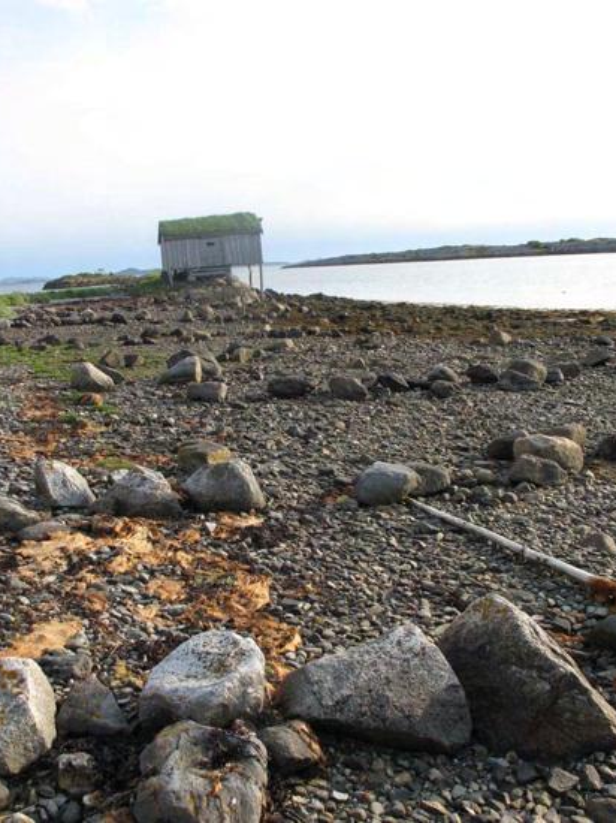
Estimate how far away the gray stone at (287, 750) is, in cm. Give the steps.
Endpoints: (281, 721), (303, 771)
True span ≈ 26.5 cm
Span in pixels = √((303 − 281)² + (771 − 721)²) = 55 px
Focal length ≈ 840 px
Depth = focal length × true span / span in pixels = 840 × 26.5 / 55 = 404.7 cm
